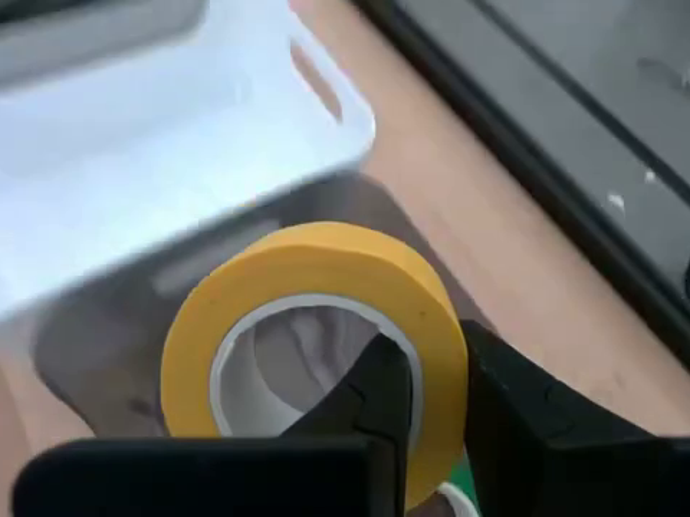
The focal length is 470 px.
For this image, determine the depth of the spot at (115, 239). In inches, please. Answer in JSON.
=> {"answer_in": 10.6}
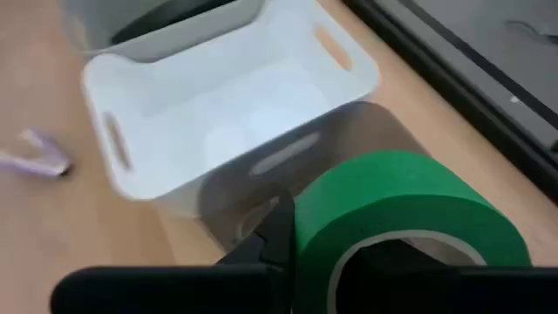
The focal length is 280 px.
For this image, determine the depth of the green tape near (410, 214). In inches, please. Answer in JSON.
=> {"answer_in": 2.5}
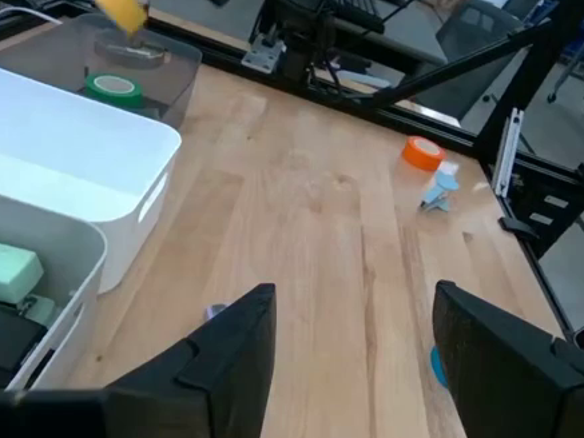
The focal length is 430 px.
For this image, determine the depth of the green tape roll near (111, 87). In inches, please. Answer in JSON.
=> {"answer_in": 19.3}
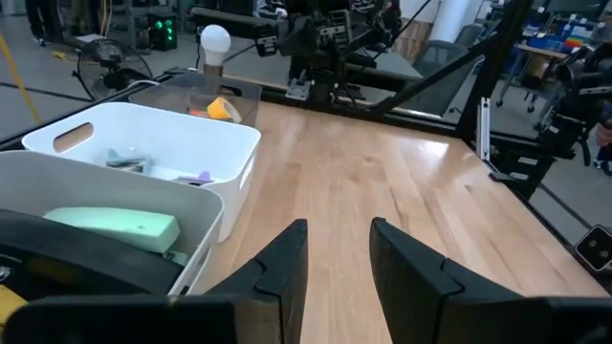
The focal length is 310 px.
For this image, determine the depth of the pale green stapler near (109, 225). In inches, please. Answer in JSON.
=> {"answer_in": 9.4}
